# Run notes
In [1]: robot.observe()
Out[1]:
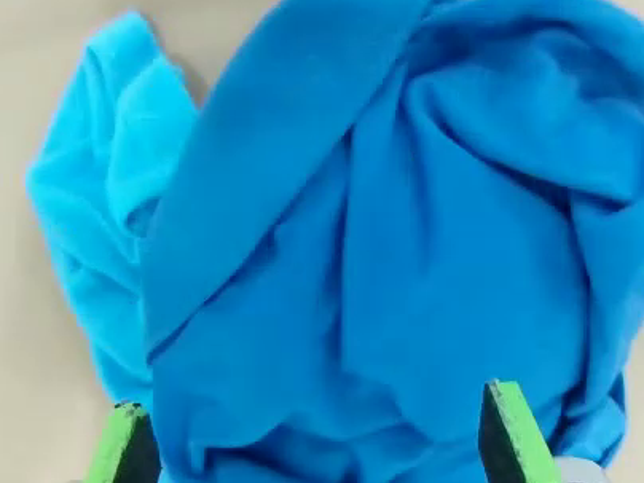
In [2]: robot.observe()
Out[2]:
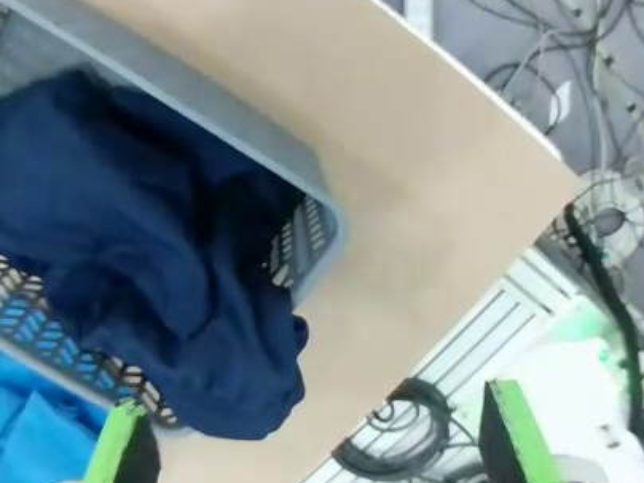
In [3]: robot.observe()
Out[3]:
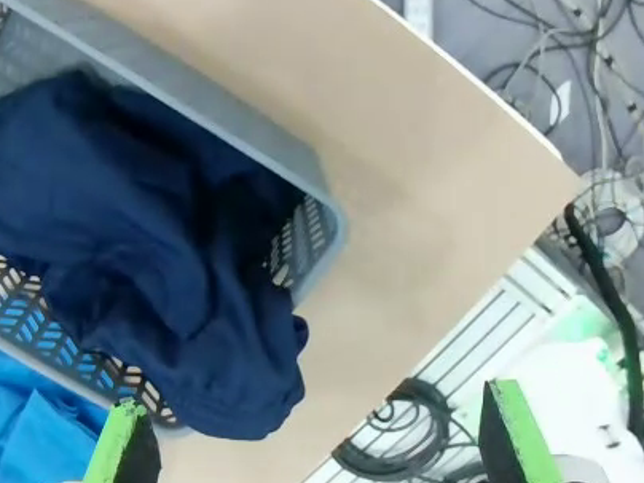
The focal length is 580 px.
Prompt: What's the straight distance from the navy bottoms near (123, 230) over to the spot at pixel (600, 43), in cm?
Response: 127.1

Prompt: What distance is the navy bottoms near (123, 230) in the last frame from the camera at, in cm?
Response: 37.6

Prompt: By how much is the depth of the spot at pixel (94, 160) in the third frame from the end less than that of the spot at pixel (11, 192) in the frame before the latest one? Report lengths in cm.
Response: 11.3

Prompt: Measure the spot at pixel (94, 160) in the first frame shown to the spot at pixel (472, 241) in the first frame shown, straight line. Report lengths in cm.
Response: 17.8

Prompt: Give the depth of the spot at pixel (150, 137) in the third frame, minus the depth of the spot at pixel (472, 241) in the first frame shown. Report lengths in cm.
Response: 21.7

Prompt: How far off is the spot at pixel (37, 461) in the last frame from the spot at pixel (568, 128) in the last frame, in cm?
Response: 130.7

